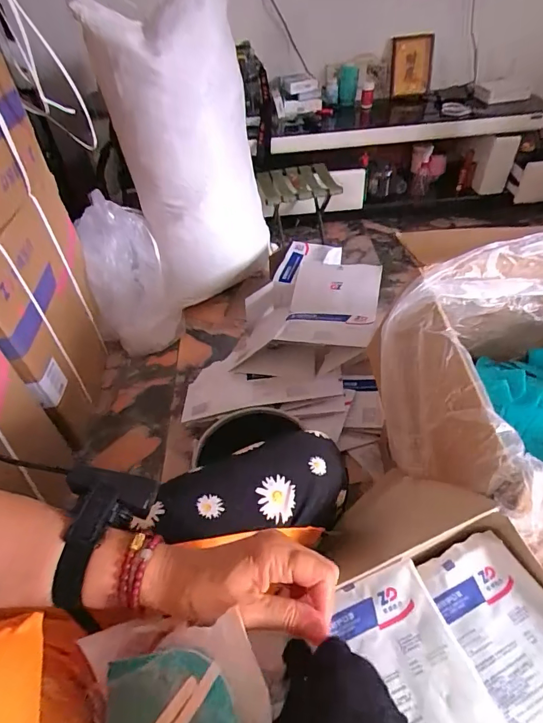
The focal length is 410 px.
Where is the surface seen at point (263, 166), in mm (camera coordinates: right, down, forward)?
(-27, -731, 1564)

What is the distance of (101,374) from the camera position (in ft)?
4.22

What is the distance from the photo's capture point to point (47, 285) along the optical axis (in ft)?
3.29

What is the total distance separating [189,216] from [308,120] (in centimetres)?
64.7

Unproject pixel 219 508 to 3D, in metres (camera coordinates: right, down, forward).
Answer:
(-0.053, 0.151, 0.423)

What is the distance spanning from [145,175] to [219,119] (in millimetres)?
268

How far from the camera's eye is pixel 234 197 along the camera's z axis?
4.395 feet

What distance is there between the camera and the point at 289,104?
1588 mm

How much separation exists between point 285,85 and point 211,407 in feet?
4.10

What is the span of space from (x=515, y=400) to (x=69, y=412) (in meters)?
1.01

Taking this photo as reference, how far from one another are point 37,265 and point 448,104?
5.297 ft

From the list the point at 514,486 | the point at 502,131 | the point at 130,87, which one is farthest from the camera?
the point at 502,131

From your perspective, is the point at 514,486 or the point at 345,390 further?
the point at 345,390

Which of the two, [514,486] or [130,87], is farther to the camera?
[130,87]

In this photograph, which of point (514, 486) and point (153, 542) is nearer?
point (153, 542)

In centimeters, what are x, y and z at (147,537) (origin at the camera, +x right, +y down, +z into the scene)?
(-9.9, 14.1, 33.1)

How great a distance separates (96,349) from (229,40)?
0.91m

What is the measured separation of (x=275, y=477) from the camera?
46.3 centimetres

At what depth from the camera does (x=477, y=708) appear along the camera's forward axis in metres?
0.32

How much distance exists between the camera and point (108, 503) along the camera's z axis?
0.33m

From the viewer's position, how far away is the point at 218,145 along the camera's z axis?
120.4cm

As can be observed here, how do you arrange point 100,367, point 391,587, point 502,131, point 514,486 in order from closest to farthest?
point 391,587 → point 514,486 → point 100,367 → point 502,131

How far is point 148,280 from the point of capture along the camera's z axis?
1309mm
